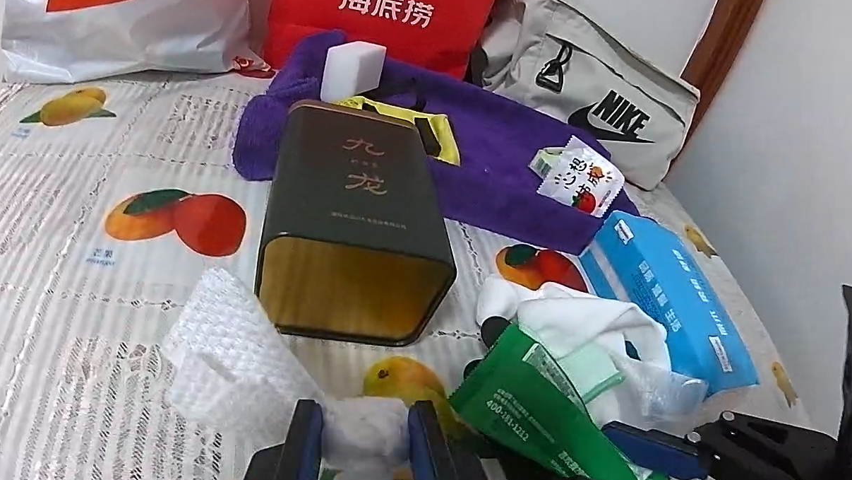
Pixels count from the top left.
Q1. Is the grey Nike pouch supposed to come closer to the camera or go farther from the camera to get to the dark tin near [350, 230]?
A1. closer

Q2. With the white sponge block near [355, 67] as the fixed target, is the dark tin near [350, 230] moved down or up in the image?
A2. up

Q3. If you use the small snack packet as a reference, is the dark tin near [350, 230] on the left or the right in the photo?
A3. left

Q4. Would the dark tin near [350, 230] be too wide for fingers opened to 4.9cm? Write 1 for yes and 0 for no.
A4. 1

Q5. So to get the dark tin near [350, 230] to the white sponge block near [355, 67], are we moving it closer to the camera or farther from the camera?
A5. farther

Q6. Judging by the photo, is the grey Nike pouch more to the left or more to the right than the white sponge block near [355, 67]?
A6. right

Q7. Versus the purple towel near [512, 166], is the white sponge block near [355, 67] further right or further left in the image?
A7. left

